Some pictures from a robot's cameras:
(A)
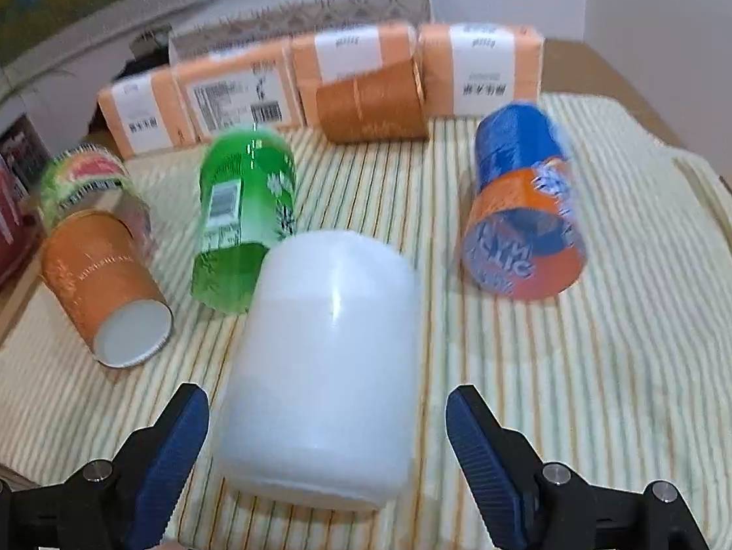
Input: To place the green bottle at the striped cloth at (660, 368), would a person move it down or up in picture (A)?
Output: down
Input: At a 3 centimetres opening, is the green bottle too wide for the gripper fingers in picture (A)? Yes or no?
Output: yes
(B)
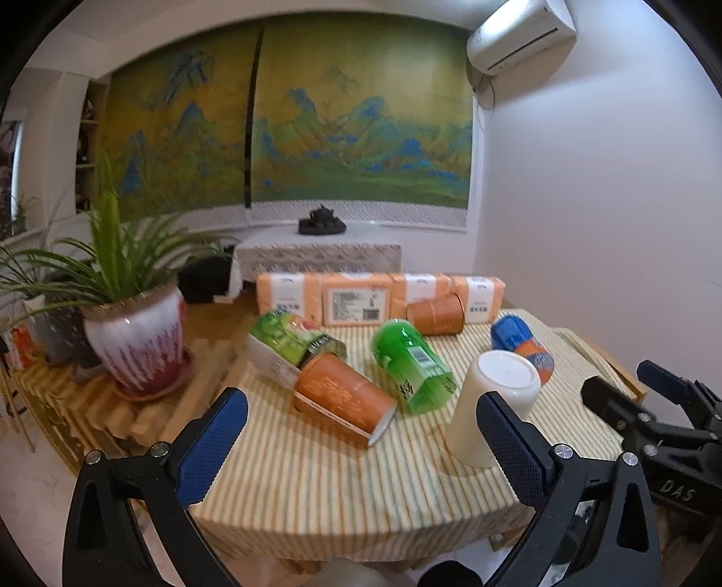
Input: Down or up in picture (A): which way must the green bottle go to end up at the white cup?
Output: down
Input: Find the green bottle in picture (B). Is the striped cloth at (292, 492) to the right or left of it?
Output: left
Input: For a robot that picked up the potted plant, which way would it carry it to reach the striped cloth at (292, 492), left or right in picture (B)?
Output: right
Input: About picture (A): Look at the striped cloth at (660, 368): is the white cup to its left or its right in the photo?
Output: left
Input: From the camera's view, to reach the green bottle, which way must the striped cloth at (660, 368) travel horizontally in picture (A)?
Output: left
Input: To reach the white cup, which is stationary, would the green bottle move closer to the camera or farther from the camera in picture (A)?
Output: closer
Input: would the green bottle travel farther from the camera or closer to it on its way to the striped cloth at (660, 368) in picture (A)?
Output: closer
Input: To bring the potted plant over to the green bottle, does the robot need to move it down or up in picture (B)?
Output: down
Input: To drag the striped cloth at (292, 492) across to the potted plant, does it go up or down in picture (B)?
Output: up
